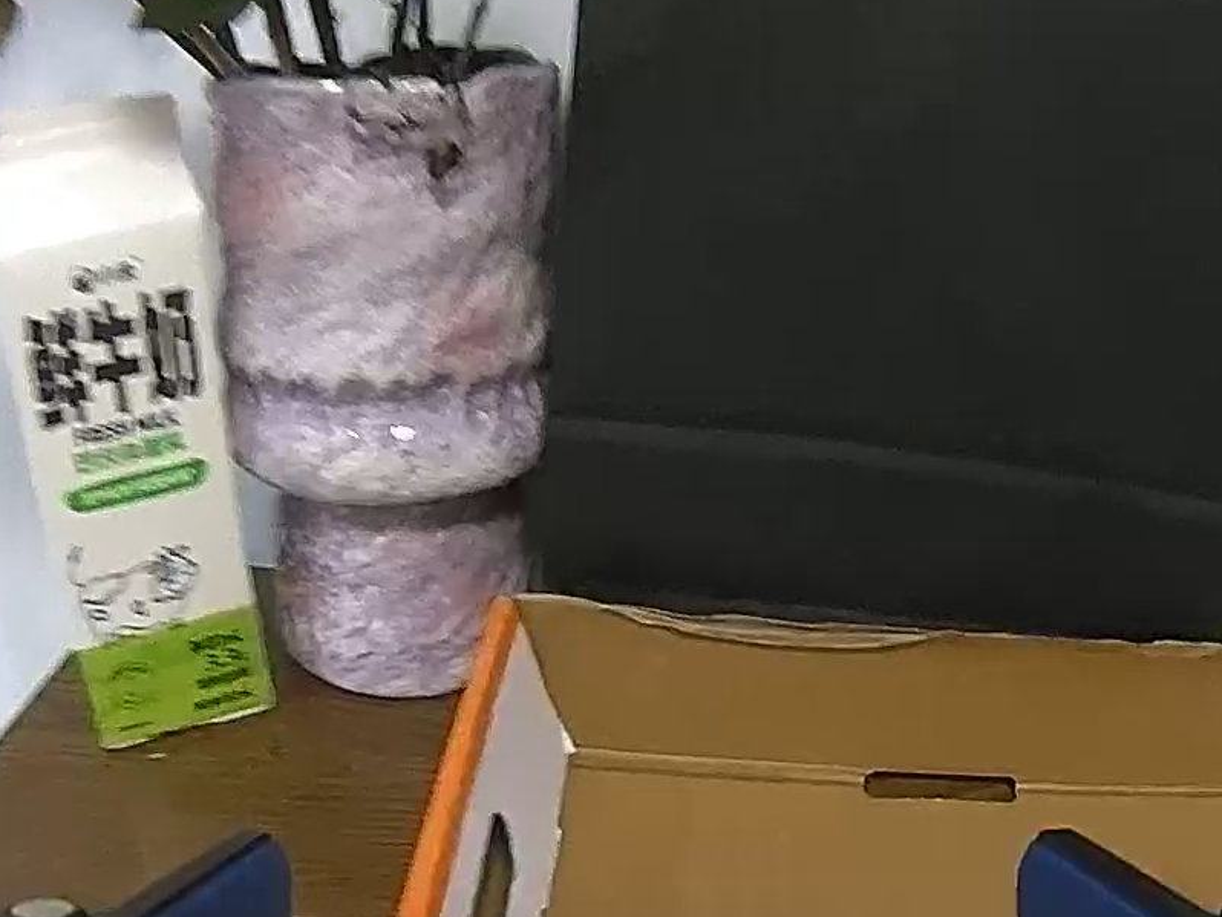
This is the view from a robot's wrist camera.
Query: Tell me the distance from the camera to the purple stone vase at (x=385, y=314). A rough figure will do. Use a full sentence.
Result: The purple stone vase at (x=385, y=314) is at a depth of 352 millimeters.
